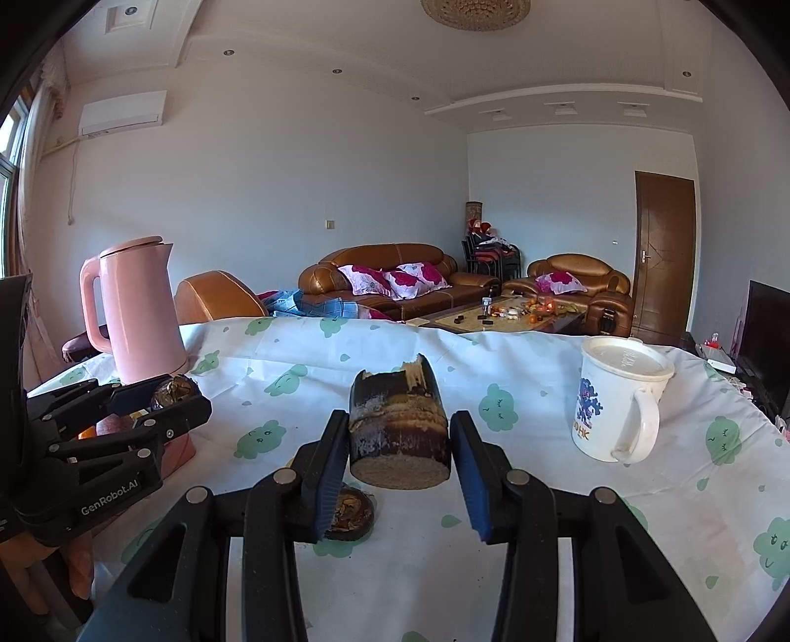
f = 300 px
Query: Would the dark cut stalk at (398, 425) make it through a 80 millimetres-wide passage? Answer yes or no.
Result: yes
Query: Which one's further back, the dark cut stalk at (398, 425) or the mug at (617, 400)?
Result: the mug
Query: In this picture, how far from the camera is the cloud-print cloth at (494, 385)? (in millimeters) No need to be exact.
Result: ~334 millimetres
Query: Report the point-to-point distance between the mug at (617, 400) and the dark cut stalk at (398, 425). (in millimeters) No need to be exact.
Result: ~204 millimetres
